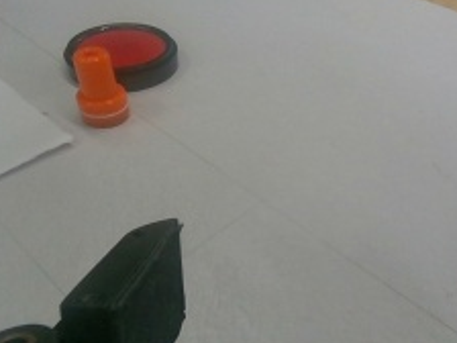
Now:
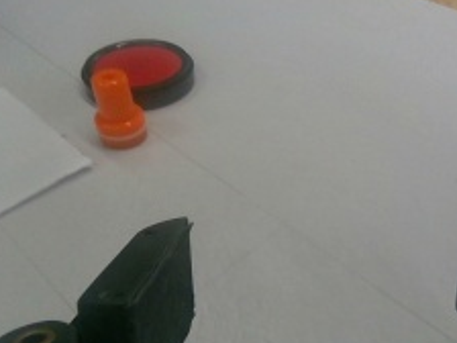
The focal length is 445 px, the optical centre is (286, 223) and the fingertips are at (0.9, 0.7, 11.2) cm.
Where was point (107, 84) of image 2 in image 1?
[88, 61]
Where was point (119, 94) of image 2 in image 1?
[102, 75]
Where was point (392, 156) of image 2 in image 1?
[379, 144]
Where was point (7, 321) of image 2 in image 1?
out of view
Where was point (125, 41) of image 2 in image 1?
[109, 25]
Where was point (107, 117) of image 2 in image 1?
[89, 96]
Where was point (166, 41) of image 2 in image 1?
[149, 25]
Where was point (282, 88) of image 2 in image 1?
[266, 74]
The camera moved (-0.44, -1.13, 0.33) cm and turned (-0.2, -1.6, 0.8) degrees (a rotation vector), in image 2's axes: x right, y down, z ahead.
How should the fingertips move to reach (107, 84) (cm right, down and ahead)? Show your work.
In image 1: (88, 61)
Lens distortion: small
Without the rotation = (88, 61) rotated by (0.2, 1.6, -0.8) degrees = (100, 64)
Parallax in y = 64 - 84 = -20 px
Pixels from centre = 64 - 223 = -159 px
Depth = (focal length * move down - pixels from centre * move ahead) / parallax = (445 * (-1.13) - (-159) * 0.33) / (-20) = (-502.85 - (-52.47)) / (-20) = -450.38 / (-20) = 22.5 cm
Right of the camera = (x - centre x) * depth / focal length = (107 - 286) * 22.5 / 445 = -9.1 cm
Down from the camera = (y - centre y) * depth / focal length = (84 - 223) * 22.5 / 445 = -7.0 cm
Offset = (right, down, depth) - fingertips = (-9.1, -7.0, 22.5) - (0.9, 0.7, 11.2) = (-10.0, -7.7, 11.3) cm
Between the fingers? no
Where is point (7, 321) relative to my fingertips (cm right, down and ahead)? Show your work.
In image 1: out of view, so can't triangulate
Estimated depth: about 16.8 cm
Right of the camera: about -10.7 cm
Down from the camera: about 3.7 cm
Offset = (right, down, depth) - fingertips = (-10.7, 3.7, 16.8) - (0.9, 0.7, 11.2) = (-11.6, 3.0, 5.6) cm
Between the fingers? no
